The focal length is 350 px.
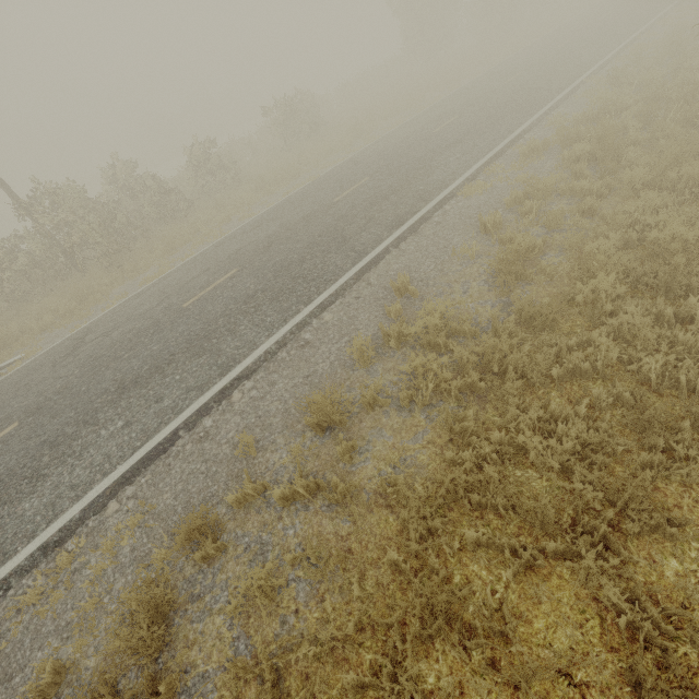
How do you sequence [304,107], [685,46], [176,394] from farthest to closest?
1. [304,107]
2. [685,46]
3. [176,394]

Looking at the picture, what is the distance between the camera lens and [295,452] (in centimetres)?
478

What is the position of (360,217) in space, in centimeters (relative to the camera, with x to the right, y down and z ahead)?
(32, -367, 973)

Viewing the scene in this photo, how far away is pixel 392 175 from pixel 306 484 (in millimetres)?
10578

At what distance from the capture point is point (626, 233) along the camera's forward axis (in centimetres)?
595

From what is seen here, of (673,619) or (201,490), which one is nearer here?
(673,619)

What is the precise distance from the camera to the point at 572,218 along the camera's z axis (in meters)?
6.78

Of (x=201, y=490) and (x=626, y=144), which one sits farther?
(x=626, y=144)

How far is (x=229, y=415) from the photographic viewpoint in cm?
582

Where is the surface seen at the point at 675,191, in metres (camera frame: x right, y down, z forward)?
(6.10, -2.95, 6.54)

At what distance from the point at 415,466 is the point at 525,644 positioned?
5.97 feet

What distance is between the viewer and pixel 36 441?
21.5ft

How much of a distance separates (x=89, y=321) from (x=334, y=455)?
1062 cm

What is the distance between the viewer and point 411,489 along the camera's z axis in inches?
161

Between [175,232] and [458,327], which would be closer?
[458,327]

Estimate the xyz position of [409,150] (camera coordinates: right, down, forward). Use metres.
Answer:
(2.22, -7.43, 13.03)

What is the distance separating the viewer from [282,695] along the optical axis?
3.11 meters

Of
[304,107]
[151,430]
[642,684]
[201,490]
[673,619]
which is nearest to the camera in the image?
[642,684]

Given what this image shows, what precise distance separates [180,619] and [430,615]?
8.71 feet

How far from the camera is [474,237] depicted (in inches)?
297

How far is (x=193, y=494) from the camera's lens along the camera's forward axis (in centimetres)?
487

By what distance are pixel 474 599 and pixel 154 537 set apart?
12.9 feet
